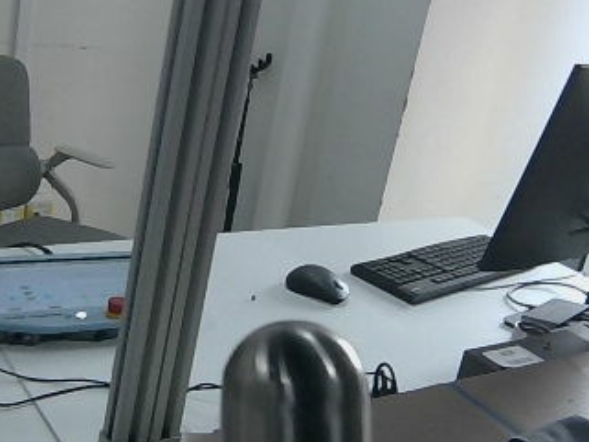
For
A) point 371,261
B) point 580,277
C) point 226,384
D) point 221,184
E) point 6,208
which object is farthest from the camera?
point 6,208

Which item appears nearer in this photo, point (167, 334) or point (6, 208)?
point (167, 334)

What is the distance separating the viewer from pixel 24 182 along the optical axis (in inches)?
92.07

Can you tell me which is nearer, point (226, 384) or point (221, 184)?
point (226, 384)

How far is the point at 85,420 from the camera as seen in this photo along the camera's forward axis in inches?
37.55

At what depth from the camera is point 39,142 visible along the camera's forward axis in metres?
2.657

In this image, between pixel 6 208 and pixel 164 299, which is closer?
pixel 164 299

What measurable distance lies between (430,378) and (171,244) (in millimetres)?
657

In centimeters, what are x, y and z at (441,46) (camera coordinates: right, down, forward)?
(44.2, -52.8, 261.1)

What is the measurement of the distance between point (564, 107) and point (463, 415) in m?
0.466

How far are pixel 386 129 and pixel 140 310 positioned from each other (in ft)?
6.774

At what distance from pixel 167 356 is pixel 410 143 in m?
2.068

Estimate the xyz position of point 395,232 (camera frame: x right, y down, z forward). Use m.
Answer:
(0.214, 0.023, 1.840)

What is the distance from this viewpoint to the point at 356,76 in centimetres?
272.8

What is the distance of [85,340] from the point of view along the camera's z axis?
1.124 metres

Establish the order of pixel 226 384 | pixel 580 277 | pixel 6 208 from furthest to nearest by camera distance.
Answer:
pixel 6 208 > pixel 580 277 > pixel 226 384

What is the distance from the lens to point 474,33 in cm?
268.6

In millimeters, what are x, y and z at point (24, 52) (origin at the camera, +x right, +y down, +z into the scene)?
(-814, -510, 2521)

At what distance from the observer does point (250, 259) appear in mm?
1531

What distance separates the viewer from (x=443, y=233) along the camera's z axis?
187.9 cm

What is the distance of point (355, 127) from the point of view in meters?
2.758

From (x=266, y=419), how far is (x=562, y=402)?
963 mm

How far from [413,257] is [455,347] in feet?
1.132
